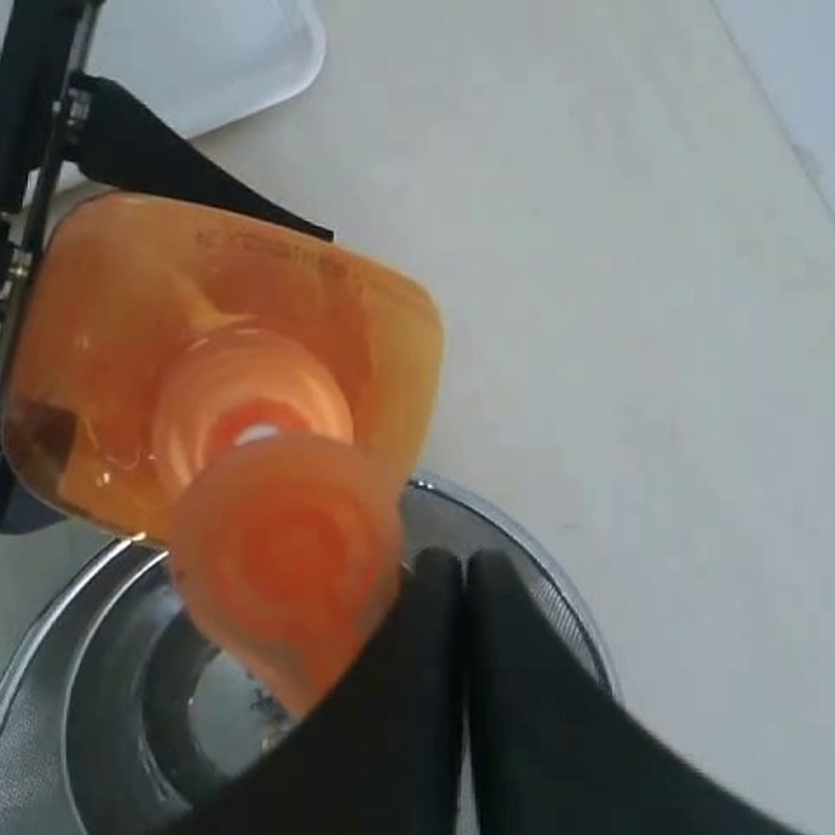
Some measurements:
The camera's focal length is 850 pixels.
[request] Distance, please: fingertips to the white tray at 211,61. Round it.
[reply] 34 centimeters.
